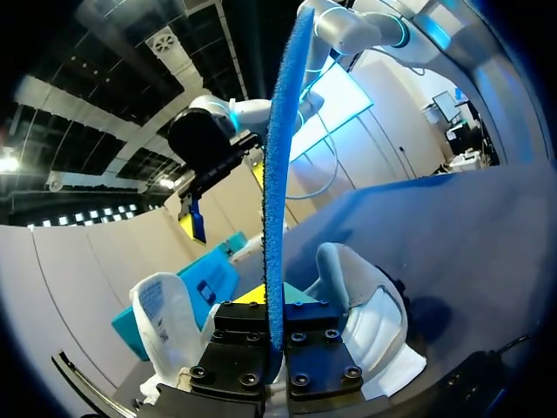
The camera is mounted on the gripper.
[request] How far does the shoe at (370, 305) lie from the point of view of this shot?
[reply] 7.6 cm or so.
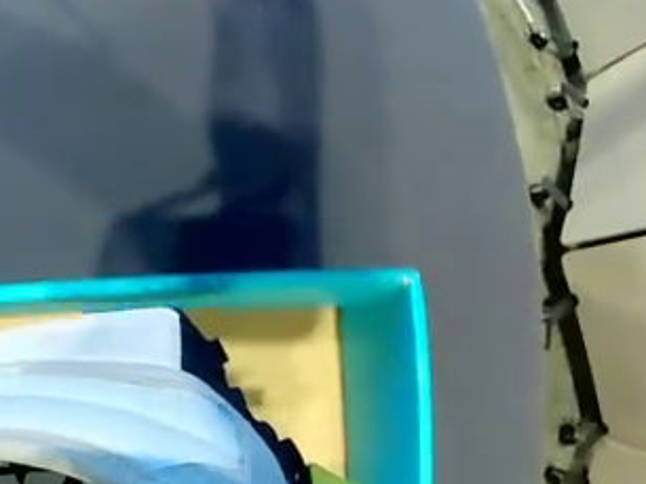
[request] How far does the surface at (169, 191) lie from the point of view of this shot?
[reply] 36.2 cm or so.
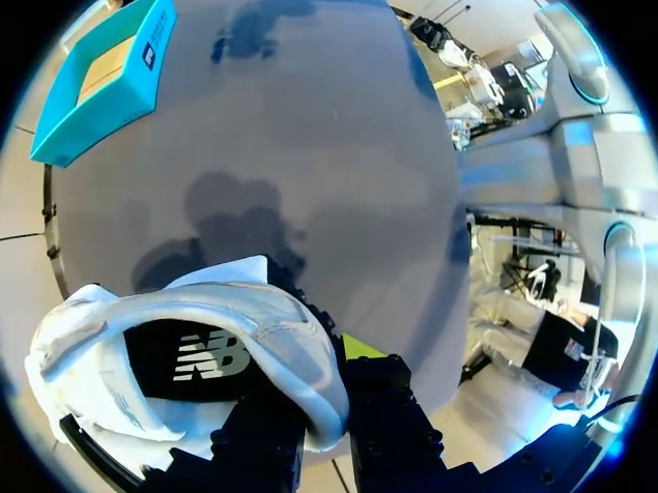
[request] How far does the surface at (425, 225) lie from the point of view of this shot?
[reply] 43.1 cm or so.
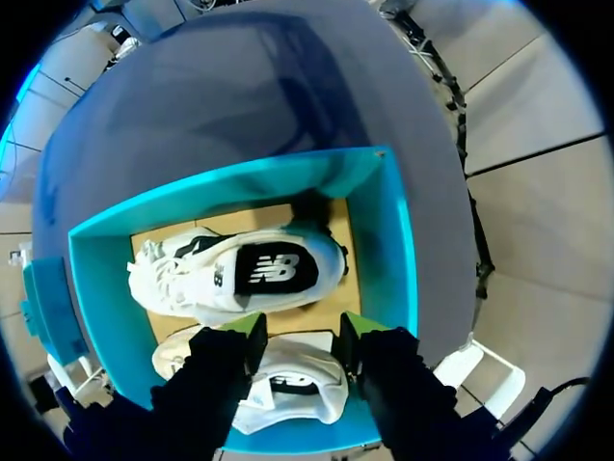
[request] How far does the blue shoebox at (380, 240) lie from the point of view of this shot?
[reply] 17.2 cm or so.
